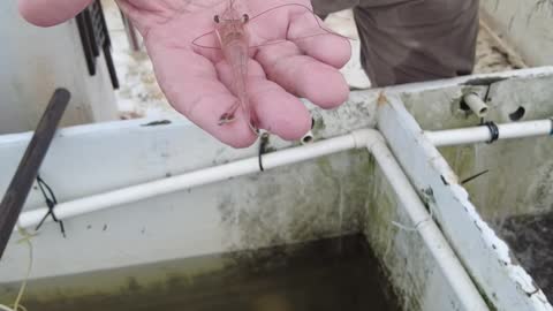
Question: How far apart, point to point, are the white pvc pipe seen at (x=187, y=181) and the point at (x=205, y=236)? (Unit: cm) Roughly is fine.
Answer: A straight line from the white pvc pipe seen at (x=187, y=181) to the point at (x=205, y=236) would be 22 cm long.

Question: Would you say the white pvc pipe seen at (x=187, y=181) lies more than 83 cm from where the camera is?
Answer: Yes.

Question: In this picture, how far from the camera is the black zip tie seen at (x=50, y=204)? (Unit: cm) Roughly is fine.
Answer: In camera coordinates, the black zip tie seen at (x=50, y=204) has a depth of 191 cm.

